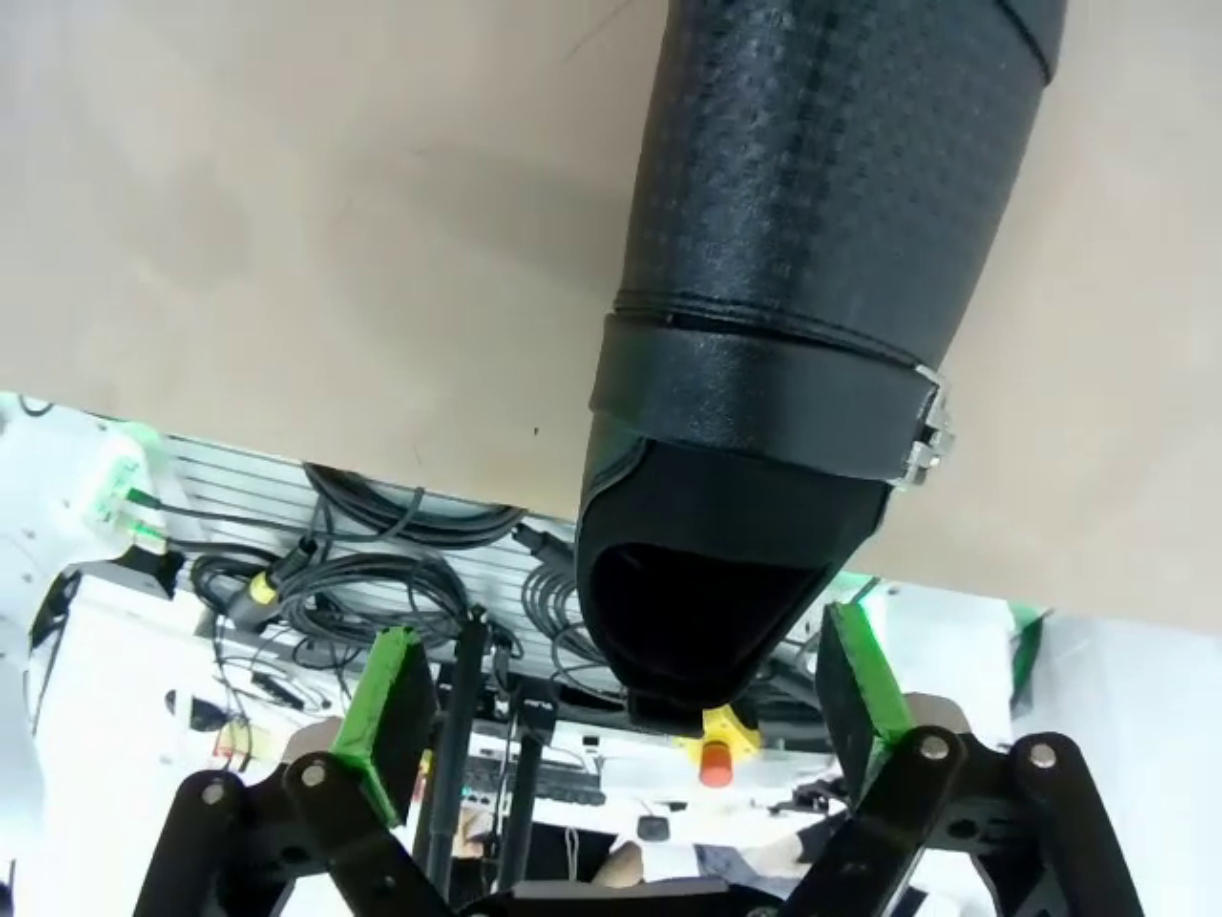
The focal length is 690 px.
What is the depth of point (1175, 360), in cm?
18.3
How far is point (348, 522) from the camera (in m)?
0.574
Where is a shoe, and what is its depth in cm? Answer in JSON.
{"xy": [812, 268], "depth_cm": 10.7}
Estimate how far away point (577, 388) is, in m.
0.236
